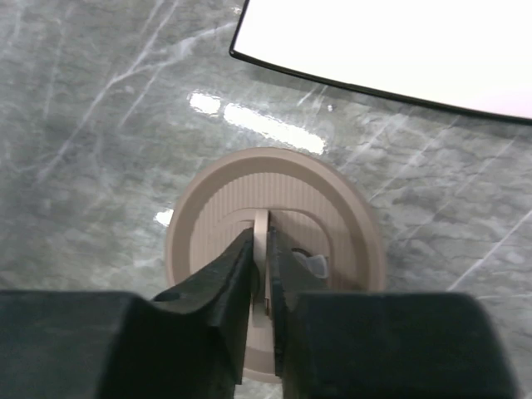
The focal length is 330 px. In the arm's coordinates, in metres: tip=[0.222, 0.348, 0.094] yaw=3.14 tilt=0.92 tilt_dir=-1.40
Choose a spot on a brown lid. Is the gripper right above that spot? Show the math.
Brown lid: at (320, 215)
Spot straight below the gripper: (260, 238)
Offset right in the image ≈ 0.026 m
Offset up in the image ≈ 0.010 m
Image right, in the arm's axes = (cos(yaw), sin(yaw)) = (cos(3.14), sin(3.14)) = (-1.000, 0.002)
Image up, in the arm's axes = (-sin(yaw), cos(yaw)) = (-0.002, -1.000)
Move = offset right × image right + offset up × image up = 0.026 × (-1.000, 0.002) + 0.010 × (-0.002, -1.000) = (-0.026, -0.010) m
Goal = tip + move = (0.222, 0.348) + (-0.026, -0.010) = (0.196, 0.338) m
Length of the move = √((-0.026)² + (-0.010)²) = 0.028 m
Lined up (within 0.02 m)? 0.028 ≥ 0.02, so no
